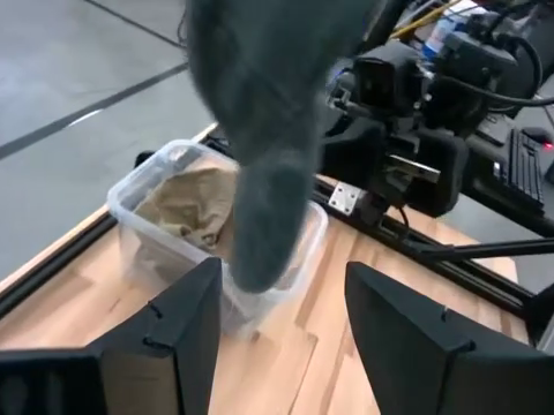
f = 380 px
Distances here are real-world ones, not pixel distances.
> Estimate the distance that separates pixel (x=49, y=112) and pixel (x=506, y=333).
I get 2.515 meters.
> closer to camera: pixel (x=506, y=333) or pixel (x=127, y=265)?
Pixel (x=127, y=265) sits closer.
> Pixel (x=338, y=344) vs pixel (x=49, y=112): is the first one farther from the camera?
no
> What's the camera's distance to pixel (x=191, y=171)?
Estimated at 0.577 meters.
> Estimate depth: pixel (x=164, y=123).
Maybe 2.473 meters.
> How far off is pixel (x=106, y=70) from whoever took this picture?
It's 2.793 meters away.
